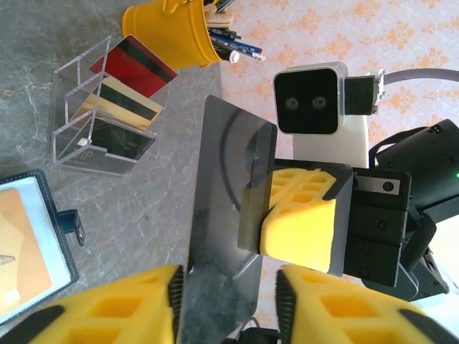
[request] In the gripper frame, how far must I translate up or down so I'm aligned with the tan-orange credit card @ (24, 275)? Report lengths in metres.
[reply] Move 0.089 metres down.
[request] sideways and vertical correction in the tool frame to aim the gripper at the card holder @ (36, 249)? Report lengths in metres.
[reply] It's 0.149 metres left and 0.075 metres down.
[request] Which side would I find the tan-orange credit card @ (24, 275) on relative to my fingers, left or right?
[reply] I'm going with left.
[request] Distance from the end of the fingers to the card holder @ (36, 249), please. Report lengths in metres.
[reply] Something like 0.193 metres.
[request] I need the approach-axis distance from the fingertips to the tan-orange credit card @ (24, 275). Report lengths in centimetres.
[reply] Still 8.4 centimetres.
